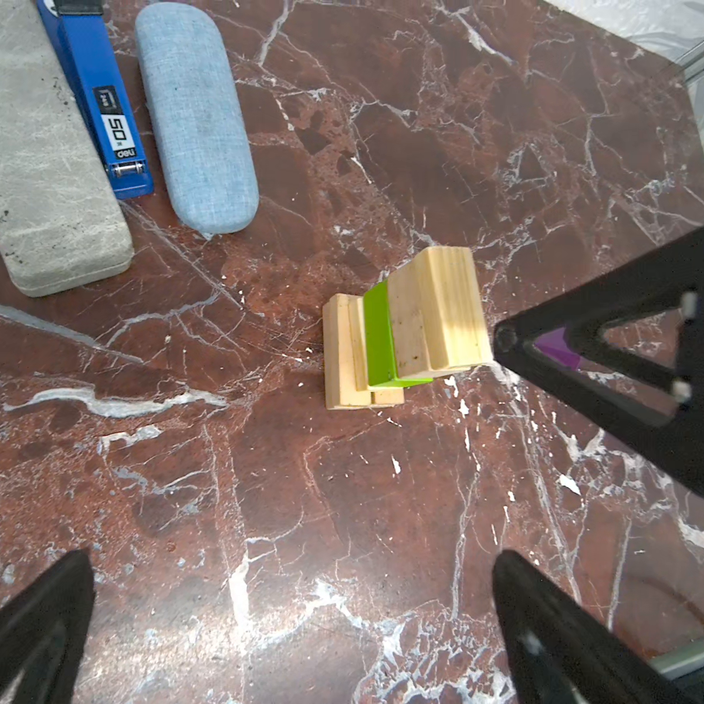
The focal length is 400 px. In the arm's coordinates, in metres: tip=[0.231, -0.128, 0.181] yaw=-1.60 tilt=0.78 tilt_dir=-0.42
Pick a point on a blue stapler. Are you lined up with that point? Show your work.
Blue stapler: at (101, 102)
Spot straight below the gripper: (194, 502)
Error right in the picture ≈ -0.073 m
Error up in the picture ≈ 0.219 m
Picture right, in the arm's axes = (cos(yaw), sin(yaw)) = (cos(-1.60), sin(-1.60)) = (-0.029, -1.000)
Picture up, in the arm's axes = (-sin(yaw), cos(yaw)) = (1.000, -0.029)
Move = error right × picture right + error up × picture up = -0.073 × (-0.029, -1.000) + 0.219 × (1.000, -0.029) = (0.221, 0.067) m
Target = tip + move = (0.231, -0.128) + (0.221, 0.067) = (0.452, -0.061) m
Distance to move = √(0.221² + 0.067²) = 0.231 m
Lined up (within 0.02 m)? 0.231 ≥ 0.02, so no
